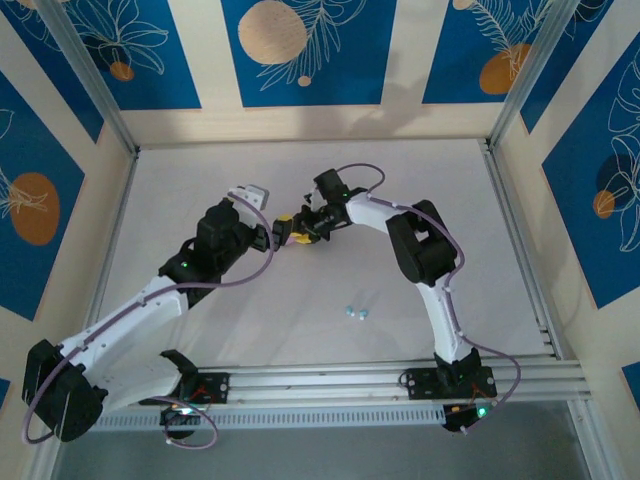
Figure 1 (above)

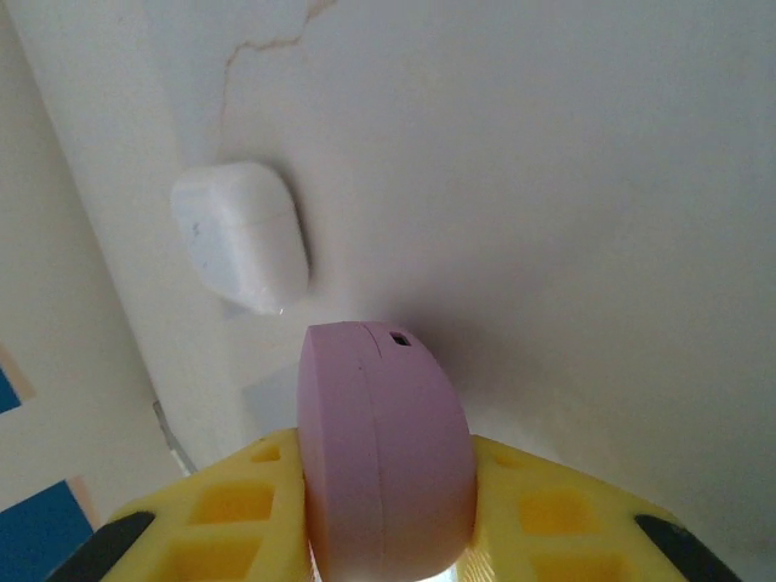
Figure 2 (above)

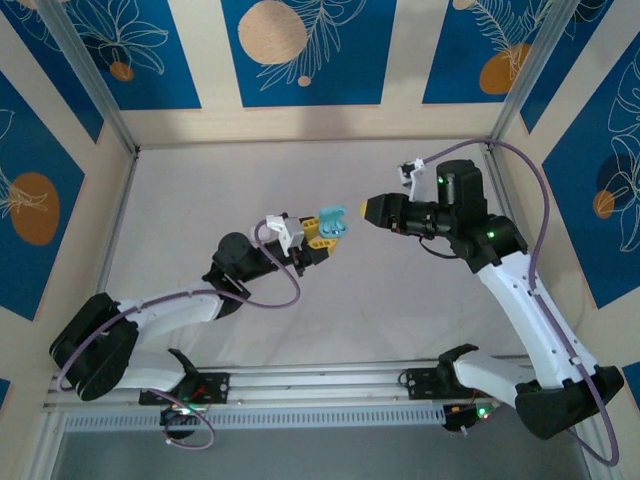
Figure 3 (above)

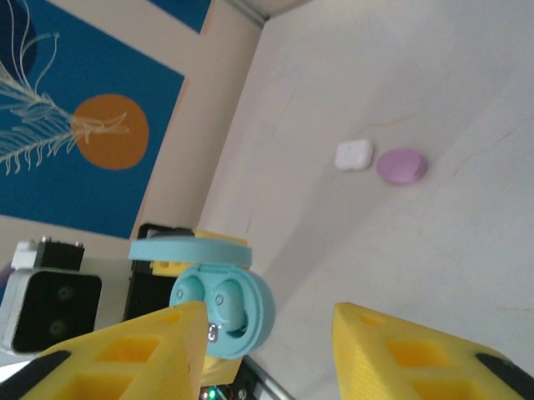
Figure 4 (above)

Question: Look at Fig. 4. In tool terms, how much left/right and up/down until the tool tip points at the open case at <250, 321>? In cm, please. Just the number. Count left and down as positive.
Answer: (+0.8, +3.6)

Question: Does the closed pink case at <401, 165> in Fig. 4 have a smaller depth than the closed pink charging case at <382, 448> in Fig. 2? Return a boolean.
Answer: False

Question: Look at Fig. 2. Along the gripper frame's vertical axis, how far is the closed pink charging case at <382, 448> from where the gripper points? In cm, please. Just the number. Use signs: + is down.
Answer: -1.9

